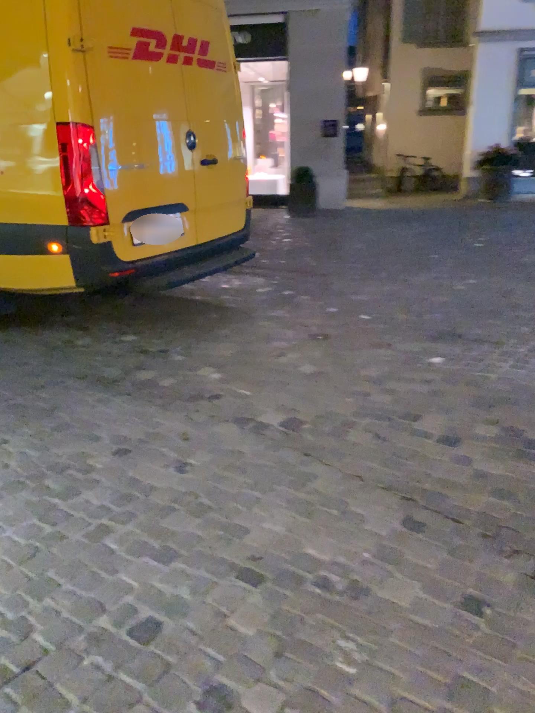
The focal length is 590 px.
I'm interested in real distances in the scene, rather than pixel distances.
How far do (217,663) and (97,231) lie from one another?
2598mm

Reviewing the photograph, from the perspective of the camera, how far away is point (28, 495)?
2.30 metres

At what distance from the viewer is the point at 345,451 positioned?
262 centimetres

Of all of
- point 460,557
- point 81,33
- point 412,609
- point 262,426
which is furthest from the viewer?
point 81,33

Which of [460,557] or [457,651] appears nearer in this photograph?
[457,651]

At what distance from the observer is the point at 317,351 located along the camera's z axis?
3.75 m

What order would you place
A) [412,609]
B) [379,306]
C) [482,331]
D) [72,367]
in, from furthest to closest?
[379,306]
[482,331]
[72,367]
[412,609]

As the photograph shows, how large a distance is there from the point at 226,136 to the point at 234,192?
37 cm

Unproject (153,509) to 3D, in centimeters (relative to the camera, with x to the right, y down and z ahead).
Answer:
(-42, 60, 221)

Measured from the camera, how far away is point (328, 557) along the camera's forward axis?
6.41 ft

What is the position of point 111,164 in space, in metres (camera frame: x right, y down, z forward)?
(-0.89, -1.06, 3.41)

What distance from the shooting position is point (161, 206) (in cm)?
375

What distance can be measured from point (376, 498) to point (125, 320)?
2.78 meters

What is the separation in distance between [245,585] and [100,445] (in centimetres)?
115

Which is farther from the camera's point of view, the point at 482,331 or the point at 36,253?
the point at 482,331

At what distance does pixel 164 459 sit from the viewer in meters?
2.58

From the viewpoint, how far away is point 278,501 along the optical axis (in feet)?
7.46

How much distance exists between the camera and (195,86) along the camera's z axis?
3.70m

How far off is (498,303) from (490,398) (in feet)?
6.26

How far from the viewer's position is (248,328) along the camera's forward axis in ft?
13.8

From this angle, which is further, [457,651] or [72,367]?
[72,367]

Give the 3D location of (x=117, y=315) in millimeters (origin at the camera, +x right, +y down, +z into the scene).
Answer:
(-1168, -266, 4633)

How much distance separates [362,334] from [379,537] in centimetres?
213
